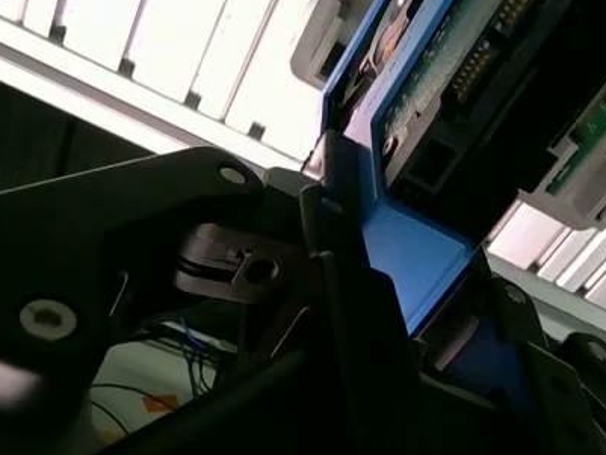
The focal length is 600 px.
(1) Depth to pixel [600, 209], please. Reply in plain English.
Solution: It's 32.2 cm away.
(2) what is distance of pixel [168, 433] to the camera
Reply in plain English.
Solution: Roughly 6.6 cm from the viewpoint.
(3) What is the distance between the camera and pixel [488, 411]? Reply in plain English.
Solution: The depth is 8.9 cm.
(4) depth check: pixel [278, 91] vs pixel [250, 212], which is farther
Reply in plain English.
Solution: Probably pixel [278, 91].
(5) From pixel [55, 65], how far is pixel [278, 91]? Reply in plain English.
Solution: Roughly 12.7 cm.
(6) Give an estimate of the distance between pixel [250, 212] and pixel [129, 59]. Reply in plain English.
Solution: Somewhere around 26.1 cm.
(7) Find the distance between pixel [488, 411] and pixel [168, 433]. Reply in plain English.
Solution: About 4.9 cm.
